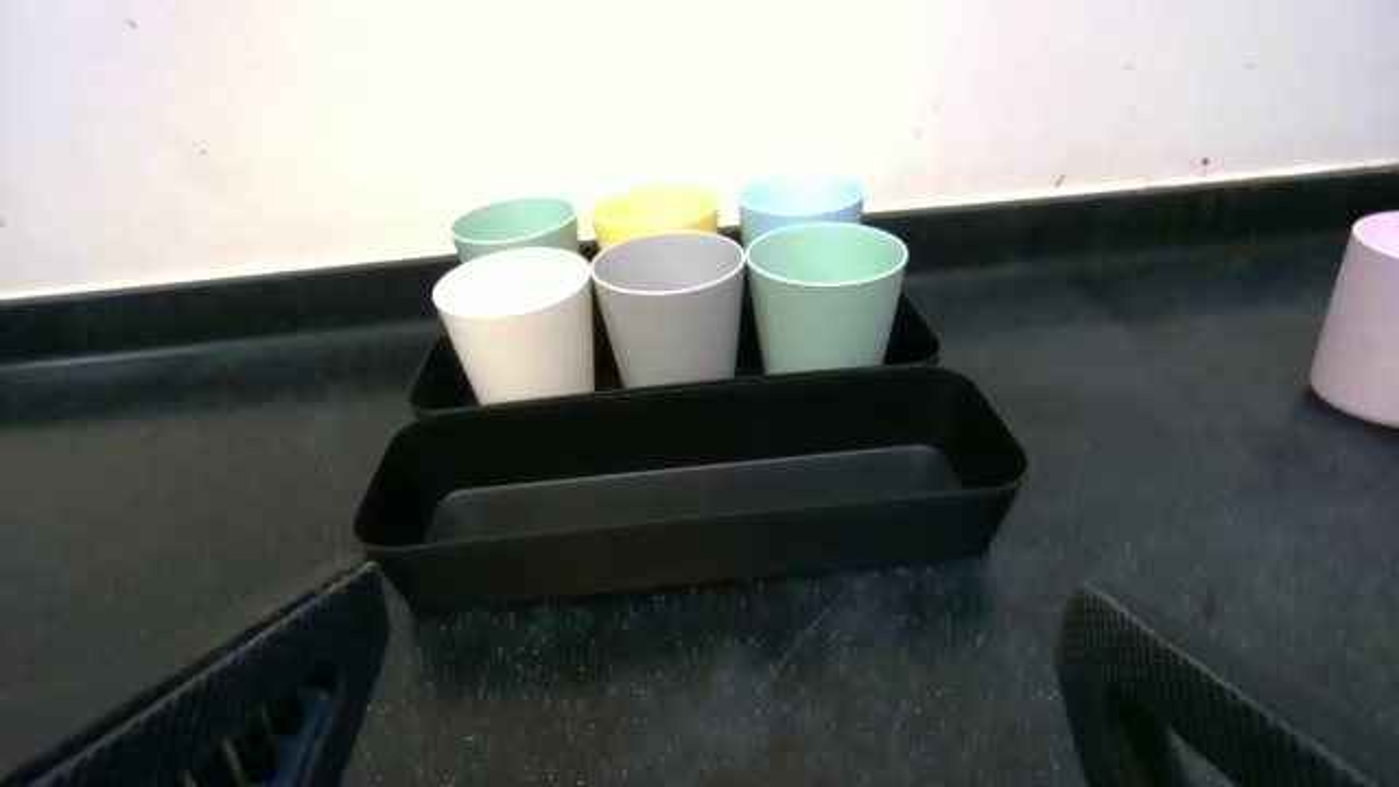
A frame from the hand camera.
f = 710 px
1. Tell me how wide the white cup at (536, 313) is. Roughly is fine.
In reality, the white cup at (536, 313) is 7 cm wide.
